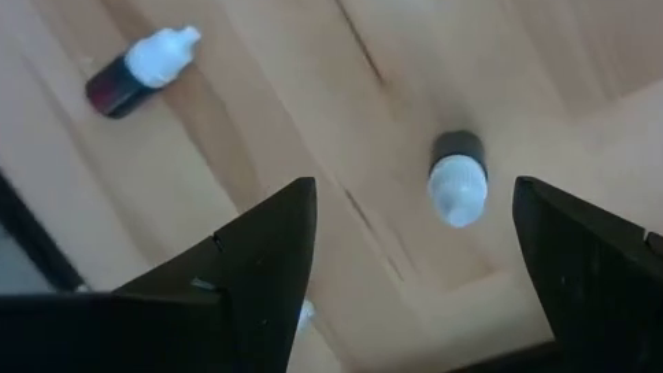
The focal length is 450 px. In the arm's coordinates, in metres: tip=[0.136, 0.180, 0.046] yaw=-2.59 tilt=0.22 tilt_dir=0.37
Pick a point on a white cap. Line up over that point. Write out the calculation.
White cap: at (456, 183)
Where the gripper would land: (446, 128)
Gap right in the image ~ 0.006 m
Gap up in the image ~ -0.008 m
Image right, in the arm's axes = (cos(yaw), sin(yaw)) = (cos(-2.59), sin(-2.59)) = (-0.852, -0.524)
Image up, in the arm's axes = (-sin(yaw), cos(yaw)) = (0.524, -0.852)
Move = gap right * image right + gap up * image up = 0.006 * (-0.852, -0.524) + (-0.008) * (0.524, -0.852) = (-0.009, 0.004) m
New position = tip + move = (0.136, 0.180) + (-0.009, 0.004) = (0.127, 0.184) m
Distance to move = sqrt((-0.009)**2 + 0.004**2) = 0.010 m
Lined up already (within 0.02 m)? 0.010 < 0.02, so yes
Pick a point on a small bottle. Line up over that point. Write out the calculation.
Small bottle: at (155, 59)
Where the gripper would land: (446, 128)
Gap right in the image ~ -0.102 m
Gap up in the image ~ 0.024 m
Image right, in the arm's axes = (cos(yaw), sin(yaw)) = (cos(-2.59), sin(-2.59)) = (-0.852, -0.524)
Image up, in the arm's axes = (-sin(yaw), cos(yaw)) = (0.524, -0.852)
Move = gap right * image right + gap up * image up = -0.102 * (-0.852, -0.524) + 0.024 * (0.524, -0.852) = (0.099, 0.033) m
New position = tip + move = (0.136, 0.180) + (0.099, 0.033) = (0.235, 0.213) m
Distance to move = sqrt(0.099**2 + 0.033**2) = 0.104 m
Lined up already (within 0.02 m)? 0.104 >= 0.02, so no
